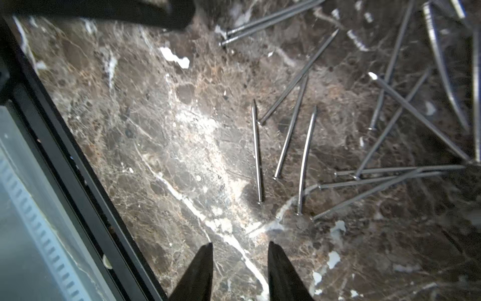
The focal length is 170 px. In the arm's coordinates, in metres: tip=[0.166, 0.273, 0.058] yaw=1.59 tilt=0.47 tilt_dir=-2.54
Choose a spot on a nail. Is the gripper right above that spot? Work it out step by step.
Nail: at (314, 112)
Where the gripper would land: (254, 216)
Error right in the image ≈ 0.041 m
Error up in the image ≈ 0.077 m
Image right, in the arm's axes = (cos(yaw), sin(yaw)) = (cos(1.59), sin(1.59)) = (-0.019, 1.000)
Image up, in the arm's axes = (-sin(yaw), cos(yaw)) = (-1.000, -0.019)
Move = error right * image right + error up * image up = 0.041 * (-0.019, 1.000) + 0.077 * (-1.000, -0.019) = (-0.078, 0.040) m
Target = tip + move = (0.166, 0.273) + (-0.078, 0.040) = (0.088, 0.313) m
Length of the move = sqrt((-0.078)^2 + 0.040^2) = 0.088 m
Lined up (within 0.02 m)? 0.088 >= 0.02, so no
